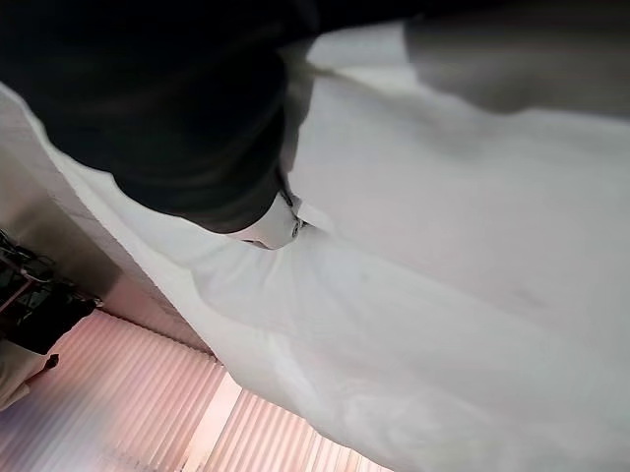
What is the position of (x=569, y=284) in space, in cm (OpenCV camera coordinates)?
(9.0, 1.1, 10.4)

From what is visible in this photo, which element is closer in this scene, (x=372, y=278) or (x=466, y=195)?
(x=466, y=195)

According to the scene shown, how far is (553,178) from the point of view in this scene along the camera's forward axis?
70mm

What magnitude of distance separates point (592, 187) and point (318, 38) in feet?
0.236

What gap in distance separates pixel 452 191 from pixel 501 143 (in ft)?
0.049

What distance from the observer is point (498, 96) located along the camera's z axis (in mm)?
63

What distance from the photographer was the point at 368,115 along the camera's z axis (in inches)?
3.00

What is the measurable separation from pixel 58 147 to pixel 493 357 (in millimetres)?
181

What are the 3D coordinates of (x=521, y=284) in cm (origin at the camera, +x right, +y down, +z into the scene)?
(7.9, 1.2, 11.1)

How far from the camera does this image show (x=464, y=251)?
0.092 meters

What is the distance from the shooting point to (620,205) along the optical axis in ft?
0.260

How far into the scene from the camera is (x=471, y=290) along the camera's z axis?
0.102 meters

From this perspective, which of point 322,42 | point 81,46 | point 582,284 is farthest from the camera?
point 582,284

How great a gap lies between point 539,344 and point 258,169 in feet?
0.463

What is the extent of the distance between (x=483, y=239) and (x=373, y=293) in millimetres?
51

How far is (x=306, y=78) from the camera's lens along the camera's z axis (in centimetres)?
7.6

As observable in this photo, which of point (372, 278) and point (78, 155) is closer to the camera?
point (78, 155)

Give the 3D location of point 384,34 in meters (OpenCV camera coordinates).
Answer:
(0.017, -0.044, 0.064)

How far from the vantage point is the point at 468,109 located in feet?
0.220

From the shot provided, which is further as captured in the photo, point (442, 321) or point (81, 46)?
point (442, 321)

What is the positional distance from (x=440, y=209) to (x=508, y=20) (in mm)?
43

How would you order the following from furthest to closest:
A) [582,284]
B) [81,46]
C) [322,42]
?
[582,284] → [322,42] → [81,46]

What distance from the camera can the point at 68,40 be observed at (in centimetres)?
4.5
